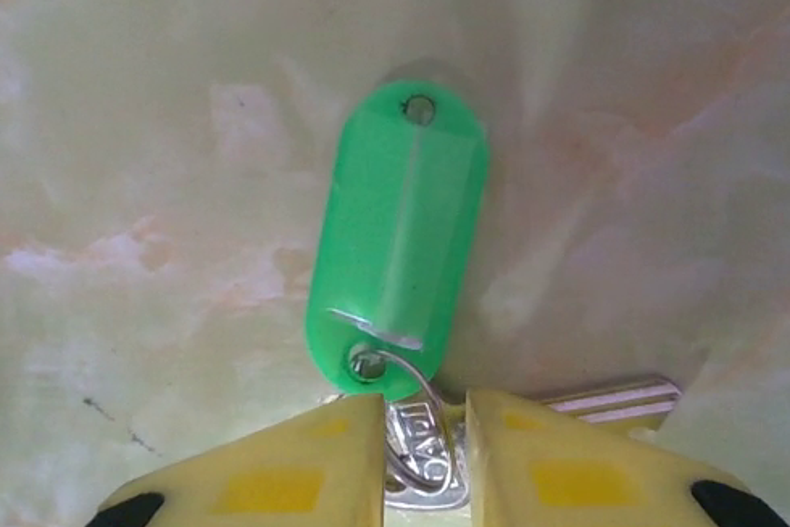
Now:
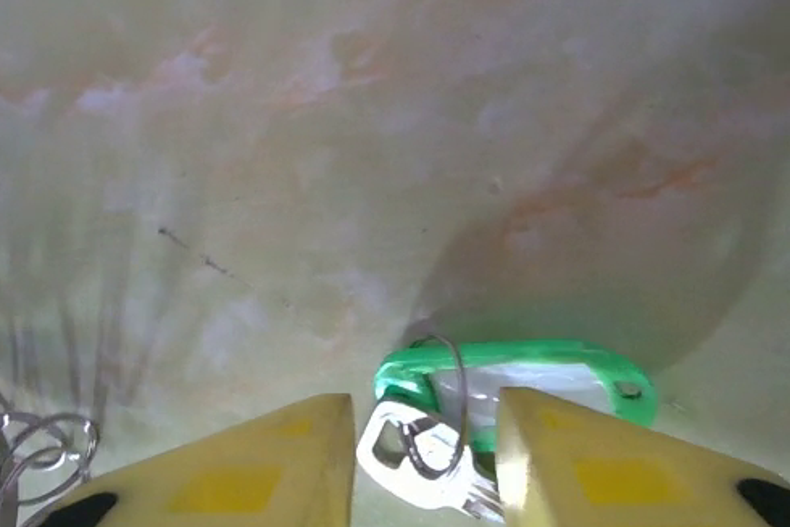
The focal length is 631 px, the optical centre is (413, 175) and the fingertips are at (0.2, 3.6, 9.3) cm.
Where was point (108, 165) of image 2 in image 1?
[34, 327]
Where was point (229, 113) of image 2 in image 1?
[167, 301]
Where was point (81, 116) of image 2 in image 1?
[8, 274]
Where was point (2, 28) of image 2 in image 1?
out of view
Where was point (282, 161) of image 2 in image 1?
[218, 357]
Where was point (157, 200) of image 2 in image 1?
[84, 370]
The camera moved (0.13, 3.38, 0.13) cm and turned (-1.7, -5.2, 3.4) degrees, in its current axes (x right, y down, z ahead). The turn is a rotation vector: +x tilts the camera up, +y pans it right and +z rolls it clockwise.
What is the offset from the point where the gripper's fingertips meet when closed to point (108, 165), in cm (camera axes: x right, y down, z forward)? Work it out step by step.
Same point in image 1: (34, 327)
Lens distortion: small
Corrected for the turn = (34, 327) rotated by (1.7, 5.2, -3.4) degrees = (119, 320)
Shift in y = 320 − 165 = 155 px
Pixels from centre = 320 − 175 = 145 px
Depth = (focal length × move down − pixels from centre × move ahead) / shift = (631 × 3.38 − 145 × 0.13) / 155 = (2132.78 − 18.85) / 155 = 2113.93 / 155 = 13.6 cm
Right of the camera = (x − centre x) × depth / focal length = (108 − 413) × 13.6 / 631 = -6.6 cm
Down from the camera = (y − centre y) × depth / focal length = (165 − 175) × 13.6 / 631 = -0.2 cm
From the fingertips = (right, down, depth) − fingertips = (-6.6, -0.2, 13.6) − (0.2, 3.6, 9.3) = (-6.8, -3.8, 4.3) cm
Is that point where the fingertips would close? no
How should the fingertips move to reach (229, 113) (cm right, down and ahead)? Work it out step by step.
Same point in image 1: (167, 301)
Lens distortion: small
Corrected for the turn = (167, 301) rotated by (1.7, 5.2, -3.4) degrees = (239, 290)
Shift in y = 290 − 113 = 177 px
Pixels from centre = 290 − 175 = 115 px
Depth = (focal length × move down − pixels from centre × move ahead) / shift = (631 × 3.38 − 115 × 0.13) / 177 = (2132.78 − 14.95) / 177 = 2117.83 / 177 = 12.0 cm
Right of the camera = (x − centre x) × depth / focal length = (229 − 413) × 12.0 / 631 = -3.5 cm
Down from the camera = (y − centre y) × depth / focal length = (113 − 175) × 12.0 / 631 = -1.2 cm
From the fingertips = (right, down, depth) − fingertips = (-3.5, -1.2, 12.0) − (0.2, 3.6, 9.3) = (-3.7, -4.8, 2.7) cm
Is that point where the fingertips would close? no
